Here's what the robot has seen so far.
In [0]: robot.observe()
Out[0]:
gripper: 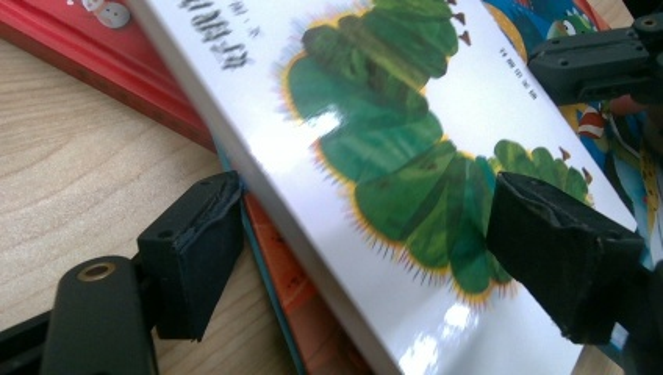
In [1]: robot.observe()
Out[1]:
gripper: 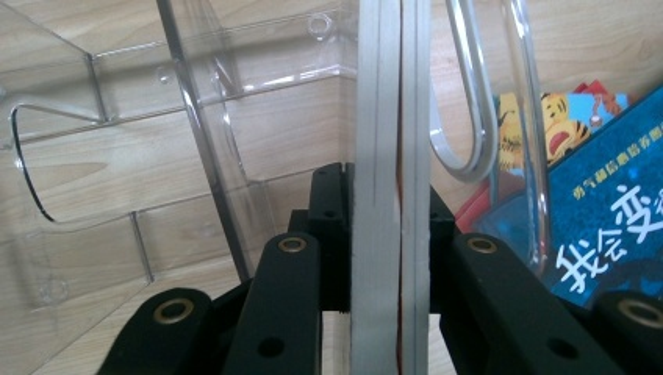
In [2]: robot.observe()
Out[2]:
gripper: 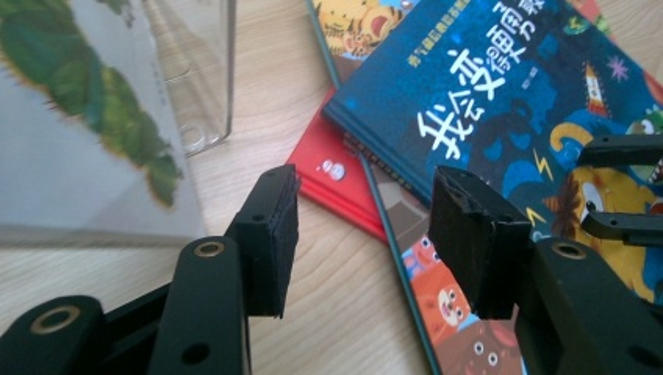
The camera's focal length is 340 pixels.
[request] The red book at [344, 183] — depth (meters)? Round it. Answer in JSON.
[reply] {"answer_m": 0.19}
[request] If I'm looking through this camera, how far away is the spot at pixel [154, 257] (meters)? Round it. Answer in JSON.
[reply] {"answer_m": 0.17}
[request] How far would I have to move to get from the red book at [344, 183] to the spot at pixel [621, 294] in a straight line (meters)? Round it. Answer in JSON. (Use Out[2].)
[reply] {"answer_m": 0.14}
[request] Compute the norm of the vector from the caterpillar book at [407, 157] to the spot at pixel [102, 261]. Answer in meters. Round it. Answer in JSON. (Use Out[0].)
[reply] {"answer_m": 0.07}
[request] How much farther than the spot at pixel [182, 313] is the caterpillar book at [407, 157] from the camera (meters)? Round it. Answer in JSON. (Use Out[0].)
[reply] {"answer_m": 0.02}
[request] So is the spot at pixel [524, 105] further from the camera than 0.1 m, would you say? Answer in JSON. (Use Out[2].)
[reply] {"answer": true}
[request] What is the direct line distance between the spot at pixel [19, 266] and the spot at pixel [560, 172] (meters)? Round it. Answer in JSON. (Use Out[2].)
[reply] {"answer_m": 0.30}
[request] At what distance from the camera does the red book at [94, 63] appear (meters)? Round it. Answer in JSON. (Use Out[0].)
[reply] {"answer_m": 0.10}
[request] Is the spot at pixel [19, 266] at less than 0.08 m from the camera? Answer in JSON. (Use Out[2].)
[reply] {"answer": false}
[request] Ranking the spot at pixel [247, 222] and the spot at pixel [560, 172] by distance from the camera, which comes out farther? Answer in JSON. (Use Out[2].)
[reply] {"answer": "spot at pixel [560, 172]"}
